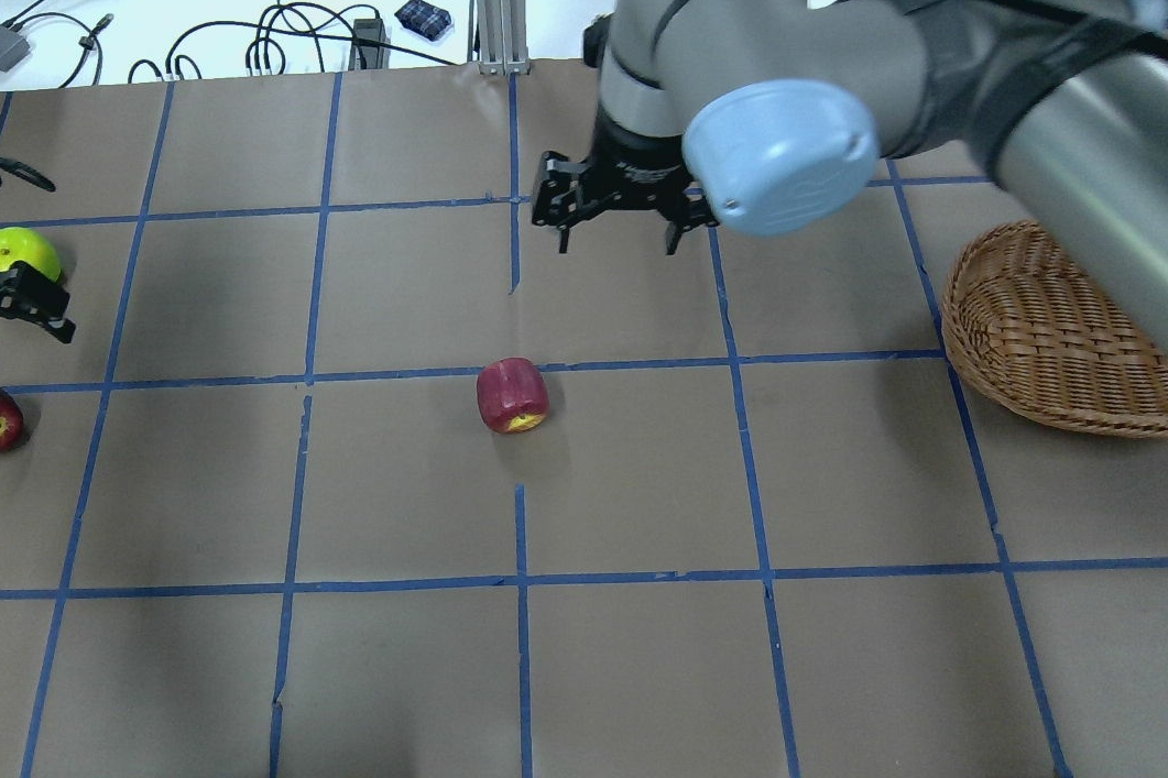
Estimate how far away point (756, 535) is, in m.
0.79
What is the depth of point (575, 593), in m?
0.78
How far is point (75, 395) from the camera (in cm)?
90.1
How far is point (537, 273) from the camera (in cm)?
93.8
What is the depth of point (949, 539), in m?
0.78
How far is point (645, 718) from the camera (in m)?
0.72
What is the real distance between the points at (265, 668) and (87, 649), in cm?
18.7
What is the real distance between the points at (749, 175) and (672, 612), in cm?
53.7
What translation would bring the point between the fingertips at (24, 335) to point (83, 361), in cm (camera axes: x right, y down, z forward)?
-2.6, 2.2, 15.5
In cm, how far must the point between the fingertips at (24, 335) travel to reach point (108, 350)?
16.2
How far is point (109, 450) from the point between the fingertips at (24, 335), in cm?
16.6
